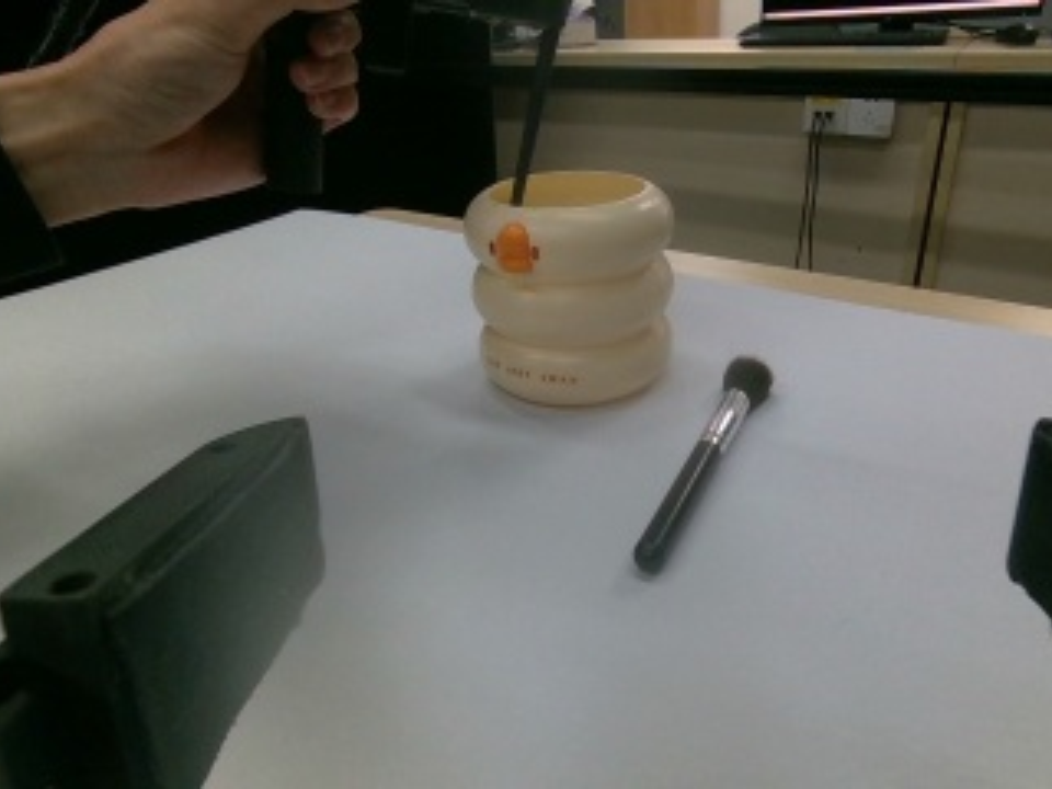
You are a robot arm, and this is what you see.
Work out how far the black makeup brush seen at (701,458) is from the camera's viewpoint. Measure in centimeters. 30 cm
The cream ringed cup seen at (570,297): how wide, in centimeters? 10 cm
Please determine how far apart the cream ringed cup seen at (570,297) and the black makeup brush seen at (701,458) are. Measure in centimeters. 9 cm
